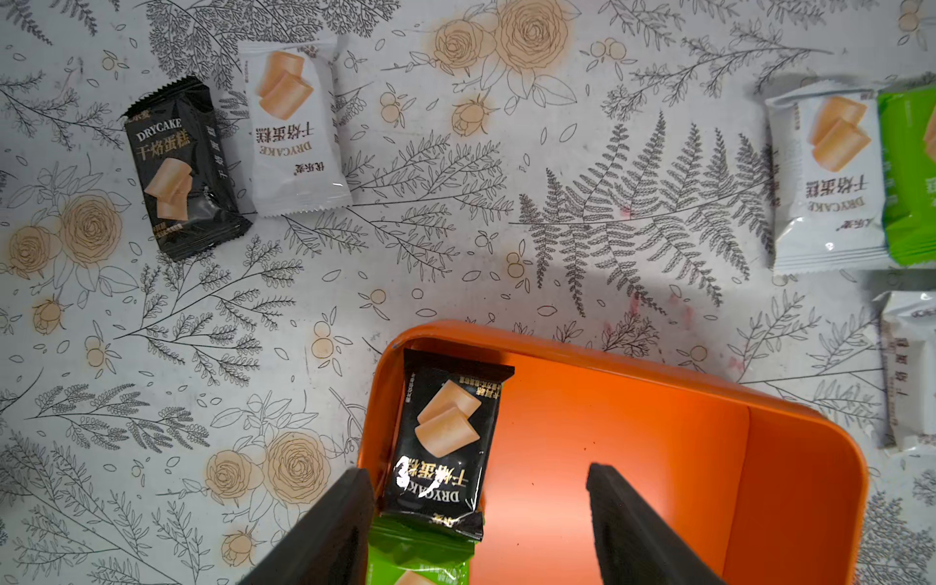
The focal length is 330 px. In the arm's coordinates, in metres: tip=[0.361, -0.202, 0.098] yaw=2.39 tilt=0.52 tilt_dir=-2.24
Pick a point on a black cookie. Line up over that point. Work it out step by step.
Black cookie: pixel (445, 436)
Spot straight below the gripper: (479, 418)
Offset right in the image ≈ -0.014 m
Offset up in the image ≈ -0.008 m
Image right, in the arm's axes = (cos(yaw), sin(yaw)) = (cos(2.39), sin(2.39)) = (-0.731, 0.683)
Image up, in the arm's axes = (-sin(yaw), cos(yaw)) = (-0.683, -0.731)
Move = offset right · image right + offset up · image up = -0.014 · (-0.731, 0.683) + (-0.008) · (-0.683, -0.731) = (0.016, -0.004) m
Target = tip + move = (0.361, -0.202) + (0.016, -0.004) = (0.377, -0.206) m
Distance to move = √(0.016² + (-0.004)²) = 0.016 m
Lined up to begin with (within 0.02 m)? 0.016 < 0.02, so yes
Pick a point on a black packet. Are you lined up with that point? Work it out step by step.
Black packet: pixel (183, 167)
Spot straight below the gripper: (479, 418)
Offset right in the image ≈ -0.158 m
Offset up in the image ≈ 0.118 m
Image right, in the arm's axes = (cos(yaw), sin(yaw)) = (cos(2.39), sin(2.39)) = (-0.731, 0.683)
Image up, in the arm's axes = (-sin(yaw), cos(yaw)) = (-0.683, -0.731)
Move = offset right · image right + offset up · image up = -0.158 · (-0.731, 0.683) + 0.118 · (-0.683, -0.731) = (0.035, -0.194) m
Target = tip + move = (0.361, -0.202) + (0.035, -0.194) = (0.396, -0.396) m
Distance to move = √(0.035² + (-0.194)²) = 0.197 m
Lined up (within 0.02 m)? 0.197 ≥ 0.02, so no
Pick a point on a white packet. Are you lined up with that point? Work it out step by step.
White packet: pixel (293, 127)
Spot straight below the gripper: (479, 418)
Offset right in the image ≈ -0.098 m
Offset up in the image ≈ 0.137 m
Image right, in the arm's axes = (cos(yaw), sin(yaw)) = (cos(2.39), sin(2.39)) = (-0.731, 0.683)
Image up, in the arm's axes = (-sin(yaw), cos(yaw)) = (-0.683, -0.731)
Move = offset right · image right + offset up · image up = -0.098 · (-0.731, 0.683) + 0.137 · (-0.683, -0.731) = (-0.022, -0.167) m
Target = tip + move = (0.361, -0.202) + (-0.022, -0.167) = (0.339, -0.369) m
Distance to move = √((-0.022)² + (-0.167)²) = 0.168 m
Lined up (within 0.02 m)? 0.168 ≥ 0.02, so no
